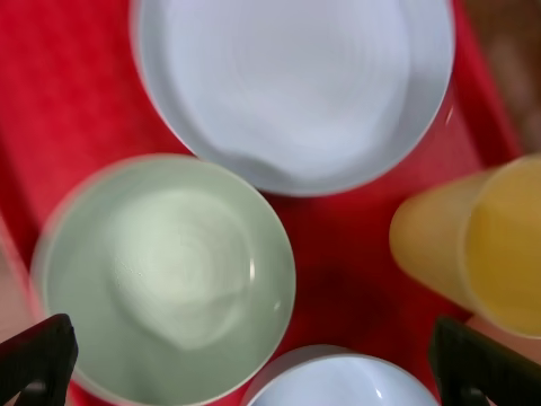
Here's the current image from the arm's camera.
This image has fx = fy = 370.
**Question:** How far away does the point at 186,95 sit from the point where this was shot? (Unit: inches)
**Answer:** Approximately 8.4 in.

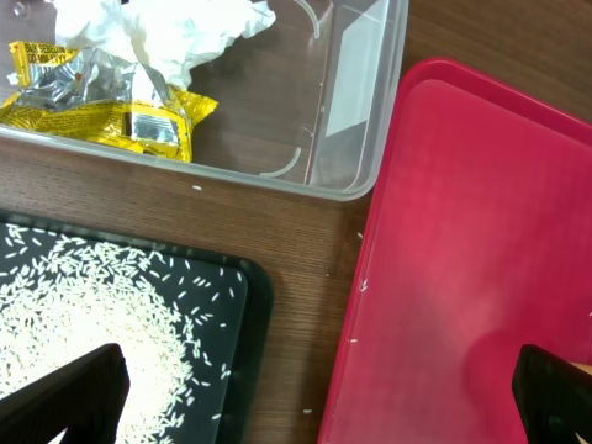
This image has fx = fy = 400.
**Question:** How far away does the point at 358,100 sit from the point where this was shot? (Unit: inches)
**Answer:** Approximately 9.8 in.

